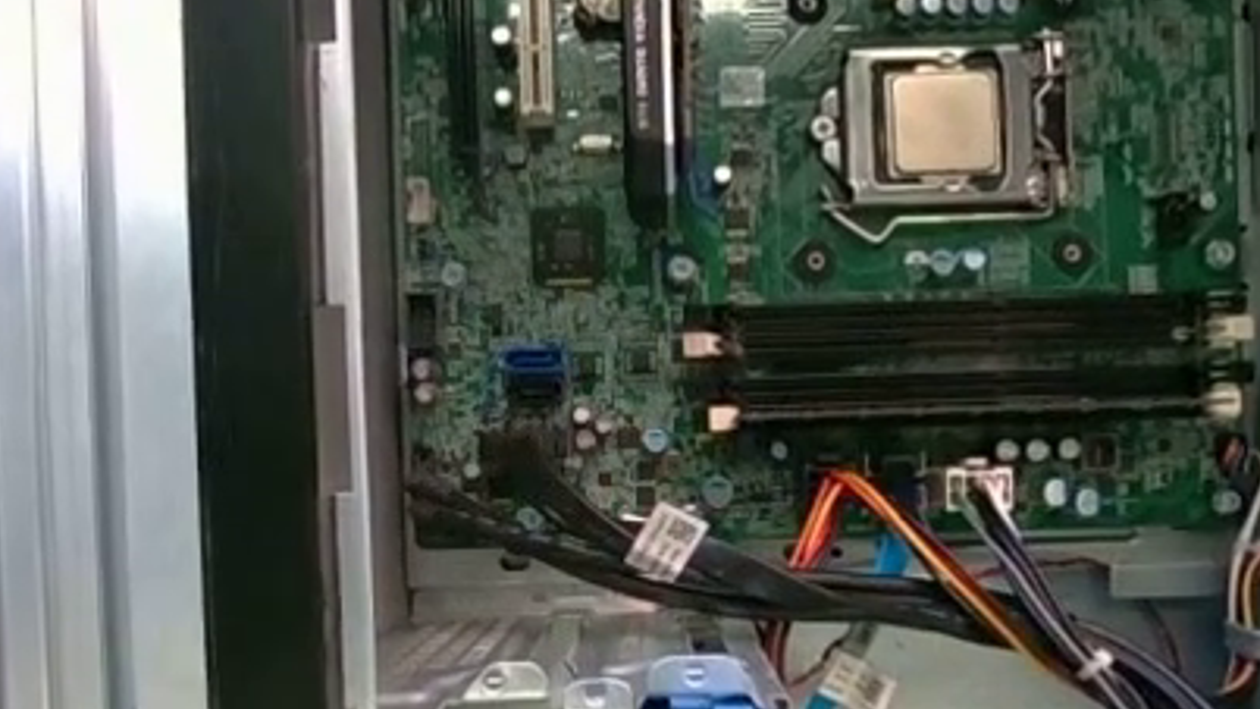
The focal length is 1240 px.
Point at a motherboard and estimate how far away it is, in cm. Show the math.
Pixel: (819, 149)
Edges: (401, 132), (1231, 116)
Size in pixels = sqrt((1231 - 401)^2 + (132 - 116)^2) = 830 px
Real size: about 24.2 cm
Depth = focal length * real size / size in pixels = 1240 * 24.2 / 830 = 36.2 cm
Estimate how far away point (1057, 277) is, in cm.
35.9
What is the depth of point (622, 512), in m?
0.358
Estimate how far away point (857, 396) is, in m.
0.350
